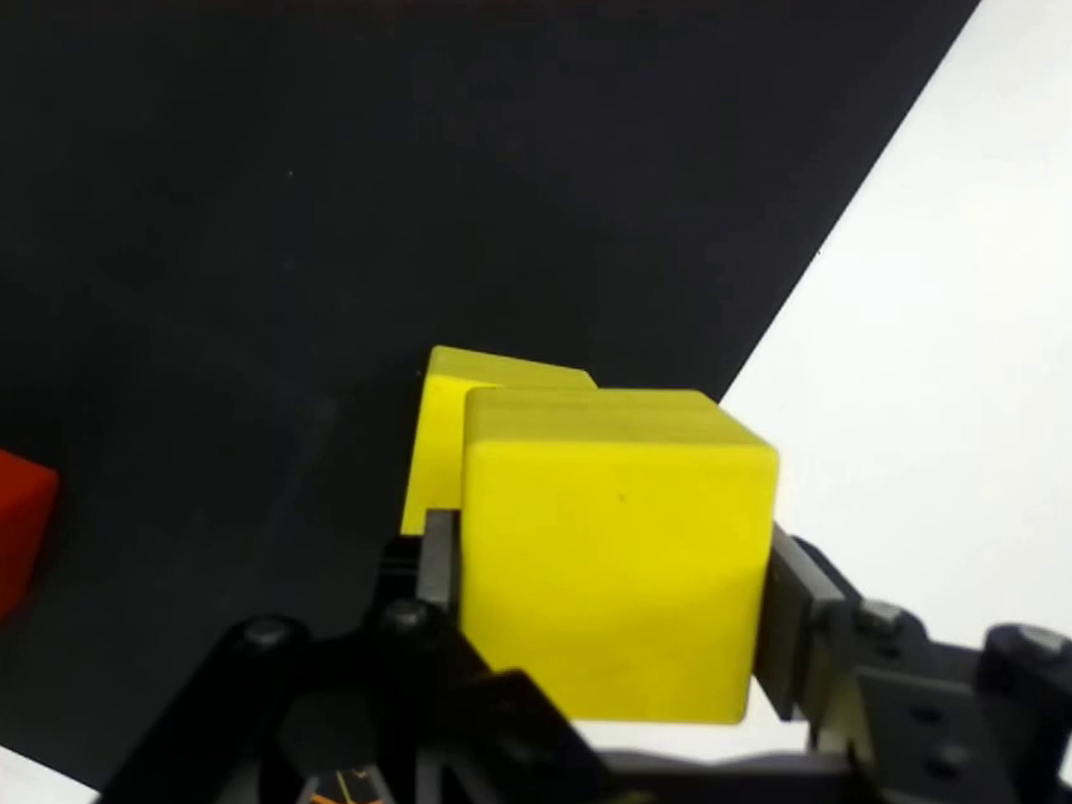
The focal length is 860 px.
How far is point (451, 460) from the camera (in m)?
0.224
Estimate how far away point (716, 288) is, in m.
0.260
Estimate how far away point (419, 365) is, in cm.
27.0
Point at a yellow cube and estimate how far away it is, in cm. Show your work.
Location: (618, 477)
Endpoints: (462, 551), (767, 558)
Apparent size = sqrt((767 - 462)**2 + (558 - 551)**2) = 305 px
Actual size ~ 5.1 cm
Distance = focal length * actual size / apparent size = 860 * 5.1 / 305 = 14.4 cm
